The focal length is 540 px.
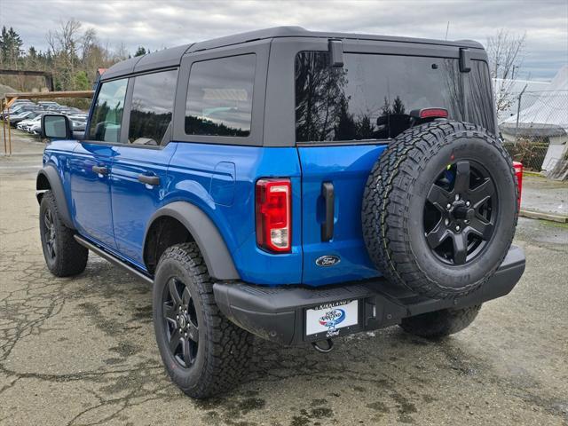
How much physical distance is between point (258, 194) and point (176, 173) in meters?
0.75

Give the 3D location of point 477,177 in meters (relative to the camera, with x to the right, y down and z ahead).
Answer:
(0.94, -0.17, 2.65)

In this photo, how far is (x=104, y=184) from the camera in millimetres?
3941

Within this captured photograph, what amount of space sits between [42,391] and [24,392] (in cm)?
10

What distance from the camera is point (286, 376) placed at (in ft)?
10.8

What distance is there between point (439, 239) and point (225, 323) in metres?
1.12

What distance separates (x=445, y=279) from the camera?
8.23 feet

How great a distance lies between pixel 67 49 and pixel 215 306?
7776cm

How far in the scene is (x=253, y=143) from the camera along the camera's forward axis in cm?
258

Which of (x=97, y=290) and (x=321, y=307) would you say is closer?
(x=321, y=307)

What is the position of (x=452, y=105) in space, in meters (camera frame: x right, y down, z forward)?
(0.96, -0.61, 3.10)

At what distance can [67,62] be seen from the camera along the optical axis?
69812 mm

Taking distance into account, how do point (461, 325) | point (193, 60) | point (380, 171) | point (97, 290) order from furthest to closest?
point (97, 290)
point (461, 325)
point (193, 60)
point (380, 171)

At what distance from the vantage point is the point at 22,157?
2089cm

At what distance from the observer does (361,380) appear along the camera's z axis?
3240 mm

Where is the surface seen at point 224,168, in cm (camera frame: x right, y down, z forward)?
(-28, -22, 262)

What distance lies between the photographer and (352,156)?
2.60 metres

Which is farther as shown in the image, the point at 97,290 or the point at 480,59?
the point at 97,290

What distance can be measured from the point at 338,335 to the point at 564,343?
2.10m

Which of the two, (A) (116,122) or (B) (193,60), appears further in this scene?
(A) (116,122)

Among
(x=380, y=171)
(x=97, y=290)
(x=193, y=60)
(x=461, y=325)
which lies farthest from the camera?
(x=97, y=290)

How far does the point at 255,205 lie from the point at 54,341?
7.08 ft

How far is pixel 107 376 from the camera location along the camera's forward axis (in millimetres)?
3248
